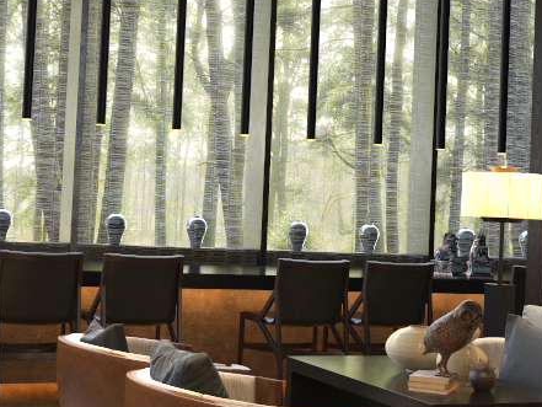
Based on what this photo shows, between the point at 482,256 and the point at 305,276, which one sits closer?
the point at 305,276

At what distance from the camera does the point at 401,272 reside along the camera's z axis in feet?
21.6

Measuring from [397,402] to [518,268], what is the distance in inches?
140

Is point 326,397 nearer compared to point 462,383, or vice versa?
point 462,383

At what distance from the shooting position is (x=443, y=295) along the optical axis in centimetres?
765

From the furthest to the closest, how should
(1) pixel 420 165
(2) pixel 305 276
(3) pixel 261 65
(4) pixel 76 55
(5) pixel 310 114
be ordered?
1. (1) pixel 420 165
2. (3) pixel 261 65
3. (4) pixel 76 55
4. (5) pixel 310 114
5. (2) pixel 305 276

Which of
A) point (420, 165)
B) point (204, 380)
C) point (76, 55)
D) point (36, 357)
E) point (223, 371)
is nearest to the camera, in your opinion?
point (204, 380)

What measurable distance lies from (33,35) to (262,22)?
2520mm

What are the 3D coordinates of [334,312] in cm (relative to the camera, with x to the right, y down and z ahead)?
(37, 64, 648)

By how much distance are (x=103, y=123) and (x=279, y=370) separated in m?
1.85

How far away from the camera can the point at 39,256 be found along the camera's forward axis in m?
5.64

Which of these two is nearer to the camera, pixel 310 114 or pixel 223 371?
pixel 223 371

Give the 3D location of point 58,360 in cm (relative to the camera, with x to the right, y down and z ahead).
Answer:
(-76, 56, 385)

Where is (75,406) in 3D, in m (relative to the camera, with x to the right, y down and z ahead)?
(-0.67, 0.70, 3.73)

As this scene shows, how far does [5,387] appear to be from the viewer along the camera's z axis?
6.25 m

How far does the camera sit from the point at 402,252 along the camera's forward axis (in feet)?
29.4

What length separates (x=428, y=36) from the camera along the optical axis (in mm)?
9062

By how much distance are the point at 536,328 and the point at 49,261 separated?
251cm

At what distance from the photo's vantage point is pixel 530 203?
511 centimetres

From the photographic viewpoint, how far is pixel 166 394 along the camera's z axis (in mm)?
2914

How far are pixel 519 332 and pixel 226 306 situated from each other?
8.91 feet

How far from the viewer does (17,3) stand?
67.1 feet

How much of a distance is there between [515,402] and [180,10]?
4.03m
